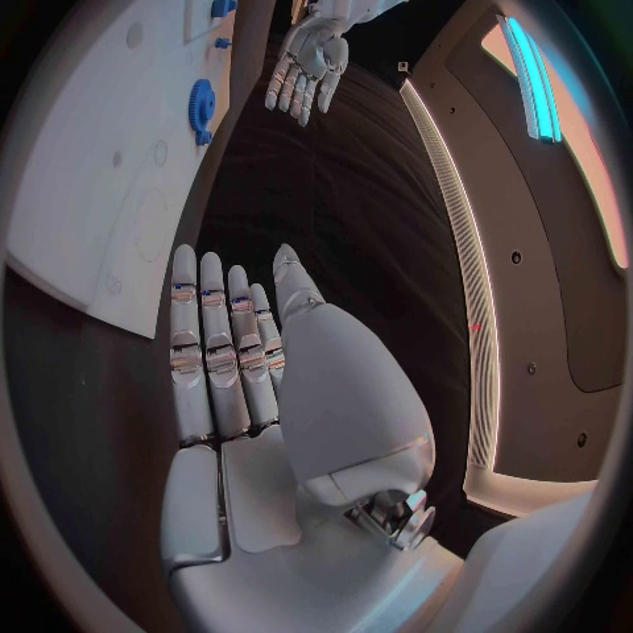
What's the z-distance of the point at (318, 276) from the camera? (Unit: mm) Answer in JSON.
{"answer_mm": 684}
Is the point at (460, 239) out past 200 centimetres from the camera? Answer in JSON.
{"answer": false}
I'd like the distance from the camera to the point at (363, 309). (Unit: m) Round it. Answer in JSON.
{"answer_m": 0.74}
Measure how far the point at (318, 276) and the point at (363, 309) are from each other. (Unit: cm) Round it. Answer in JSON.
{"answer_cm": 22}
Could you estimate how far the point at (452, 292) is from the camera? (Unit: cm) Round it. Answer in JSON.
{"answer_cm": 105}
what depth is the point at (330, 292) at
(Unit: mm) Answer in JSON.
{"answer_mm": 694}
